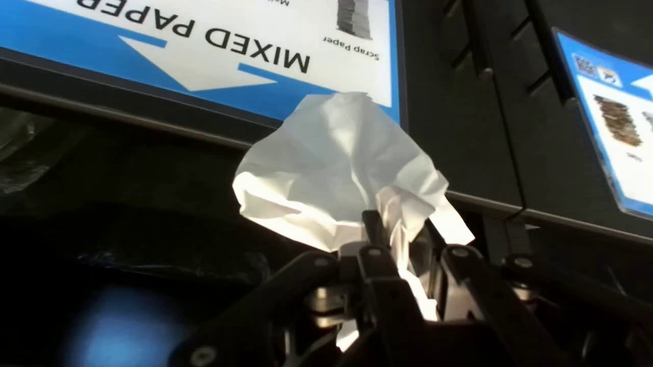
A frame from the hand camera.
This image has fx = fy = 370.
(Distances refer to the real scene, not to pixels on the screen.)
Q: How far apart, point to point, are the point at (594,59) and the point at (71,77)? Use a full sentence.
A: Measured point to point, the point at (594,59) and the point at (71,77) are 0.491 m apart.
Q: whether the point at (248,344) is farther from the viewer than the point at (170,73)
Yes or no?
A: No
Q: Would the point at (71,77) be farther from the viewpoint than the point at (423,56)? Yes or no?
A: No
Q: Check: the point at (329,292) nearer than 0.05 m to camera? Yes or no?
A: No
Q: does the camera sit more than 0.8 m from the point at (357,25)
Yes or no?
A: No
